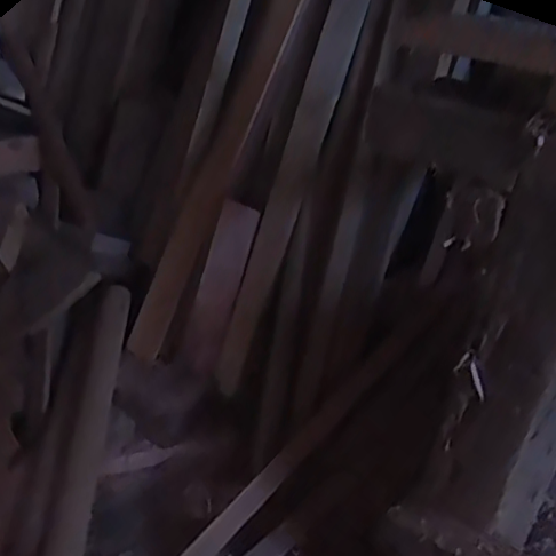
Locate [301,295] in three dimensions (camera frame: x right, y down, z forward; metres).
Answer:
(0.034, 0.026, 1.044)

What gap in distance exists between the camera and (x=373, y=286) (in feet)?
3.264

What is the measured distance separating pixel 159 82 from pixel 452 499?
3.086 feet

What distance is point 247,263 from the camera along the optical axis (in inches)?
42.64

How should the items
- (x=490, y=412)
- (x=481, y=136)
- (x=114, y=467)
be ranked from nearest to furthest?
1. (x=481, y=136)
2. (x=490, y=412)
3. (x=114, y=467)

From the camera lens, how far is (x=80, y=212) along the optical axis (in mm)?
1223

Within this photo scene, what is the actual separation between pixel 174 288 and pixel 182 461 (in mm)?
260

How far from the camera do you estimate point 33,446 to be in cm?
93.2

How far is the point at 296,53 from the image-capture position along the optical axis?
1.054 m

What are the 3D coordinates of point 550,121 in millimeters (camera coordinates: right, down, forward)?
(193, -110, 511)

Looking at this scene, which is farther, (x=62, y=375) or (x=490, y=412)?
(x=62, y=375)

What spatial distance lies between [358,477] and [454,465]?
28.6cm

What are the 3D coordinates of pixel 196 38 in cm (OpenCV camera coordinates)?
(-14.6, -42.6, 126.6)

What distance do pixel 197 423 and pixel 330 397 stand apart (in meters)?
0.206

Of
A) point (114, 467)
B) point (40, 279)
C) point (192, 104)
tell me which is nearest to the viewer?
point (114, 467)

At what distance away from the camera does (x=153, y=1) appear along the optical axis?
1.306 m

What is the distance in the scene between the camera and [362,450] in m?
0.907

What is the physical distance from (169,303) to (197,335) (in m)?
0.067

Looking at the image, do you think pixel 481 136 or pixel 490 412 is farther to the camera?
pixel 490 412

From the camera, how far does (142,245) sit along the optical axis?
1158mm

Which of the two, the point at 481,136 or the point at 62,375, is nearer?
the point at 481,136

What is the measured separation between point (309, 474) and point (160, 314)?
1.099 ft

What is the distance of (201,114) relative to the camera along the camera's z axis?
1.130m
